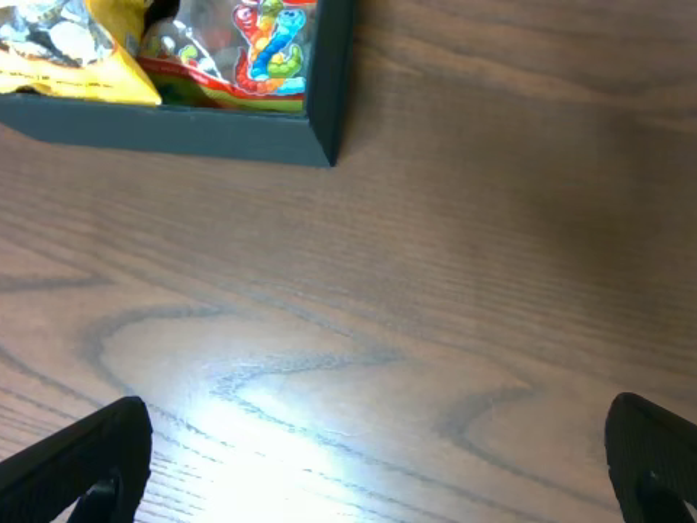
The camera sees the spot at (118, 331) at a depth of 31 cm.
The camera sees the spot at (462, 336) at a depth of 28 cm.
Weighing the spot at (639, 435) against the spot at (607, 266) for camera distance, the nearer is the spot at (639, 435).
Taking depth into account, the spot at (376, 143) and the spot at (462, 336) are 13 cm apart.
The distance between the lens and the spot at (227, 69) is 28 cm.
